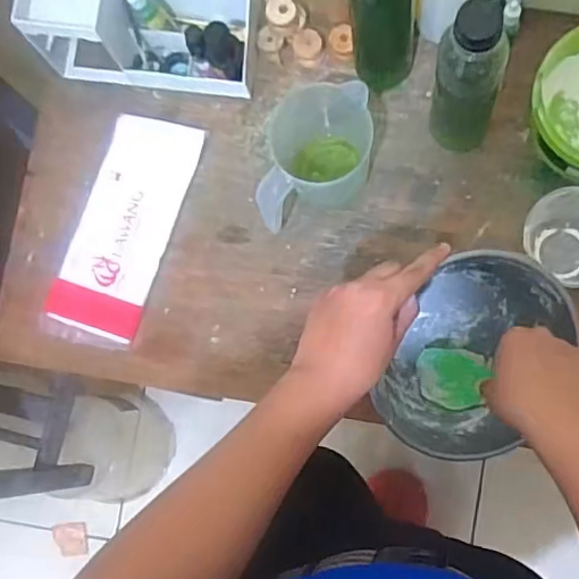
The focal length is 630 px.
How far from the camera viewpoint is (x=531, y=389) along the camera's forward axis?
0.486 meters

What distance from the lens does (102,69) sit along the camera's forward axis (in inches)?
33.26

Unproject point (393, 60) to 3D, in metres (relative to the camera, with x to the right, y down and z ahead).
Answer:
(0.116, -0.243, 0.727)

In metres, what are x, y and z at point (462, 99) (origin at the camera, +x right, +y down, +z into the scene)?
(0.167, -0.177, 0.621)

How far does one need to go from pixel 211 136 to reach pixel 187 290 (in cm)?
17.6

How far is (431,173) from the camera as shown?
0.734 meters

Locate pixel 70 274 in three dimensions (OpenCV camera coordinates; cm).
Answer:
(-24.0, -1.1, 75.1)

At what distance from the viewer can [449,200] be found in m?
0.721

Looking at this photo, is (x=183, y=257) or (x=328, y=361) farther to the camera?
(x=183, y=257)

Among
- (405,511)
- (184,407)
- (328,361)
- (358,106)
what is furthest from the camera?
(184,407)

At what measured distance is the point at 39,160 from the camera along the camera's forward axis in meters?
0.812

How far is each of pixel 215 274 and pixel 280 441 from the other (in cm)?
31.2

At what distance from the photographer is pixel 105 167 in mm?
776

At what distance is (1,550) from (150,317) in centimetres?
113.4

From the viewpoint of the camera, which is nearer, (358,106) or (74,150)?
(358,106)

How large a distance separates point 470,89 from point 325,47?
22.9 cm

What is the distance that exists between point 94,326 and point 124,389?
2.376 ft

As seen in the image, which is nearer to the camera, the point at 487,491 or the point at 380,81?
the point at 380,81

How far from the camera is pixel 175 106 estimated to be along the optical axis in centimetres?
79.8

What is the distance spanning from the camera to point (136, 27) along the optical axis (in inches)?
30.62

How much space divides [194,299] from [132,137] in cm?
19.9

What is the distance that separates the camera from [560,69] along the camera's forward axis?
0.723 m

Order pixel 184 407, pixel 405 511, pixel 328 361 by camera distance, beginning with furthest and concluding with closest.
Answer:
1. pixel 184 407
2. pixel 405 511
3. pixel 328 361
